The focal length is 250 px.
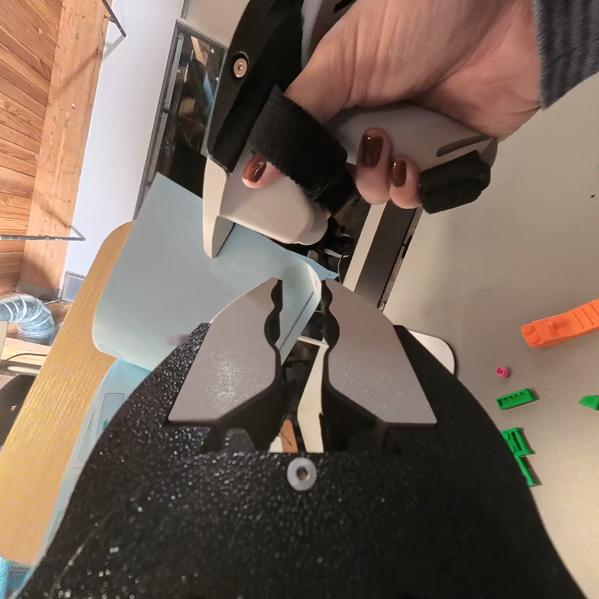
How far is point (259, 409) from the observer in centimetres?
6.9

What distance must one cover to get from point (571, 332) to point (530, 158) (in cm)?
16.4

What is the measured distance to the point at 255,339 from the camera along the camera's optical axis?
0.087 meters

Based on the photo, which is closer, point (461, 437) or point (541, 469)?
point (461, 437)

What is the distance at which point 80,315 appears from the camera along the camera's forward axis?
0.273 meters

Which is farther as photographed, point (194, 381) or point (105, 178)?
point (105, 178)

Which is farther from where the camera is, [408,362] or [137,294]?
[137,294]

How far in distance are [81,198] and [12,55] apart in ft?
4.220

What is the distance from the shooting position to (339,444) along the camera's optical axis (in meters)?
0.343

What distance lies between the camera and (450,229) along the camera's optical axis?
0.289 metres

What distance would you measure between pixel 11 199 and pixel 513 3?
13.942 ft

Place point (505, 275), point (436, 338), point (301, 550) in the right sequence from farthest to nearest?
point (436, 338)
point (505, 275)
point (301, 550)

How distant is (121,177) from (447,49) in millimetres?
4118

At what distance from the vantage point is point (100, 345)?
179mm

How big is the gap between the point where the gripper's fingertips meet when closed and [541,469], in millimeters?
193

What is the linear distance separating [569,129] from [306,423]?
53.6 cm

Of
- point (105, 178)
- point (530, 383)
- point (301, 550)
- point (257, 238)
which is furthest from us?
point (105, 178)

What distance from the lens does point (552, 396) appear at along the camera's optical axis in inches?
6.46

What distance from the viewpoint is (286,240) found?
0.412ft

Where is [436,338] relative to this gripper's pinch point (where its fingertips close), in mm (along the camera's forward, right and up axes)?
(116, 142, -50)

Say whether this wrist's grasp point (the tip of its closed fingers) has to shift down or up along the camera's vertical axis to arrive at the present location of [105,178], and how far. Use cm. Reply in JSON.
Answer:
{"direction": "up", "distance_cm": 149.7}

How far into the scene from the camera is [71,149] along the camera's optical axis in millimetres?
2944

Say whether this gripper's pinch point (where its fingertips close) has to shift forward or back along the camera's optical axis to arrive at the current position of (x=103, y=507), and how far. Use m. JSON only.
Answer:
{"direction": "back", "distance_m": 0.096}

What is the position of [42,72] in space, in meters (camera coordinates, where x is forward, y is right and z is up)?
(2.662, -2.718, 2.408)

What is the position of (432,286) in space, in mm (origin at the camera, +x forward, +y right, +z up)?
(292, 154, 15)

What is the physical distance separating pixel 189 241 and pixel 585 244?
0.860 feet

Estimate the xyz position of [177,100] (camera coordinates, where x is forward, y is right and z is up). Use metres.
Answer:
(3.192, -1.547, 2.530)
